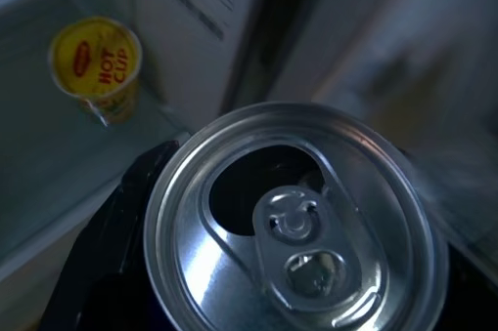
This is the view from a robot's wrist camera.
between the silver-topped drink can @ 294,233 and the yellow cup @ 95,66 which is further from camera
yellow cup
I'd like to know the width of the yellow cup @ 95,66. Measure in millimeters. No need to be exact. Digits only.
98
